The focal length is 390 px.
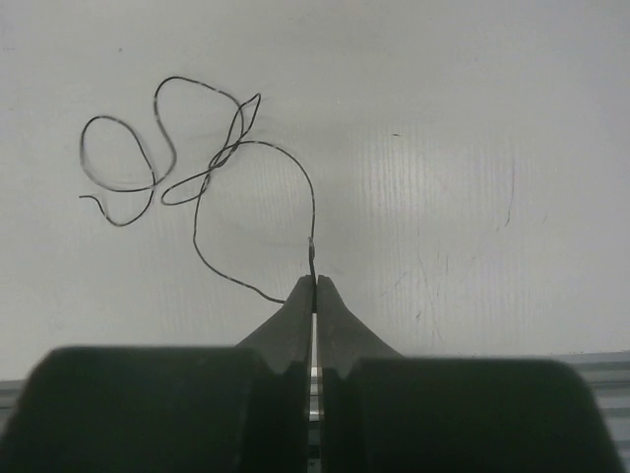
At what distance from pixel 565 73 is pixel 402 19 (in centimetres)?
12.3

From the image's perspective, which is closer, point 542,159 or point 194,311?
point 542,159

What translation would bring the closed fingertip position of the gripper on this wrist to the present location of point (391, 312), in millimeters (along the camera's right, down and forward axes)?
(62, 39, 158)

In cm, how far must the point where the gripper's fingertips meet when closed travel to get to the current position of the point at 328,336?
6.3

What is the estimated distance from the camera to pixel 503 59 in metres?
0.272

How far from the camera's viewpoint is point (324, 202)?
0.966 ft

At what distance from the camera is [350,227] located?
0.974 feet

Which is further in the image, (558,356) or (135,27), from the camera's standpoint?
(558,356)

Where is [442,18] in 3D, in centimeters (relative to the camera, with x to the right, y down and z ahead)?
(8.9, -15.8, 26.9)

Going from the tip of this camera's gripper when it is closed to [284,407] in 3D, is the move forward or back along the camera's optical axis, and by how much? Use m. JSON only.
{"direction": "back", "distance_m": 0.100}

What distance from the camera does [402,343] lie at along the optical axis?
312 millimetres

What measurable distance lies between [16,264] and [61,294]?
0.144 feet

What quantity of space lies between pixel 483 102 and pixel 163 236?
0.264 metres

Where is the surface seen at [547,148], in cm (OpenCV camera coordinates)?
(17.1, -6.9, 28.1)

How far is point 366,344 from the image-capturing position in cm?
8.1

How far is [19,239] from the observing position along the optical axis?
1.023 feet

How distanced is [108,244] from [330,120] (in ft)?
0.663

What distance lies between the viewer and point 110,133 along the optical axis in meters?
0.294

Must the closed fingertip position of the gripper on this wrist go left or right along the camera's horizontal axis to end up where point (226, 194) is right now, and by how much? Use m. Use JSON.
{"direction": "left", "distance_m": 0.068}

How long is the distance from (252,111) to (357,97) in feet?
0.258

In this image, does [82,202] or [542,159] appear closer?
[542,159]

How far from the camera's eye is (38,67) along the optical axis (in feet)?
0.945

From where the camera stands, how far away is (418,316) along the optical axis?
307mm

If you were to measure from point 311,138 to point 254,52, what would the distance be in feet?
0.243

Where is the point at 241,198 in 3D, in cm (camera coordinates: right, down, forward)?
(-5.8, -3.3, 29.7)
